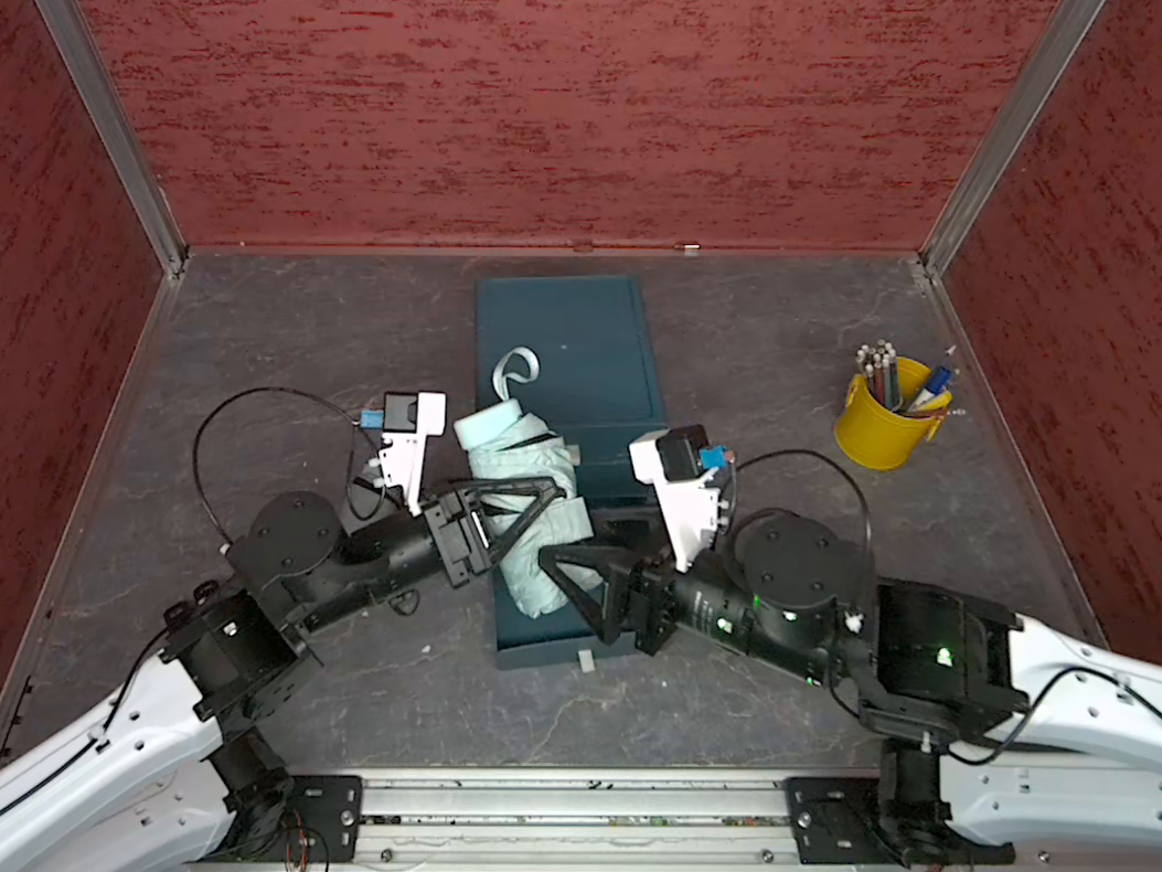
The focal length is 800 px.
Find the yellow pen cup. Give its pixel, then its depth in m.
(912, 375), 0.977 m
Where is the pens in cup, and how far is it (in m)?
(880, 360), 0.894 m
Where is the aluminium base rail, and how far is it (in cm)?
(299, 820), 74.9 cm
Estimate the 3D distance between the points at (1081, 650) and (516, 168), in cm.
86.8
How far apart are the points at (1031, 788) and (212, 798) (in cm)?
62.1
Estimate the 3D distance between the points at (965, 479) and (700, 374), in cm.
34.7
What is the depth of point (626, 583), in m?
0.524
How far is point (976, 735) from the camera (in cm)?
47.5
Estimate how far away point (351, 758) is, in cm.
79.1
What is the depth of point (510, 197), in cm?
118.6
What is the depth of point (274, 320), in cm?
114.9
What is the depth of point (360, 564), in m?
0.568
